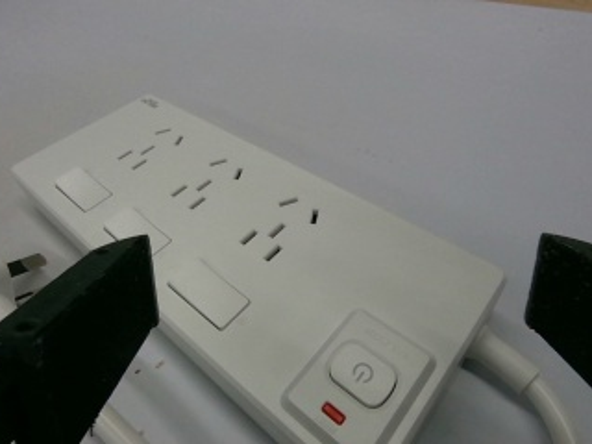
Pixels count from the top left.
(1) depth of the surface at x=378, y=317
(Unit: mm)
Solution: 127 millimeters
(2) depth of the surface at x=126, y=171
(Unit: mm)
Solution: 189 millimeters
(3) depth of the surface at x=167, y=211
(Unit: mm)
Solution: 168 millimeters
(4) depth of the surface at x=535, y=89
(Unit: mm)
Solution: 248 millimeters
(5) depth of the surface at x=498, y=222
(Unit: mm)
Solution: 180 millimeters
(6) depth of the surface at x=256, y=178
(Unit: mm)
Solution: 177 millimeters
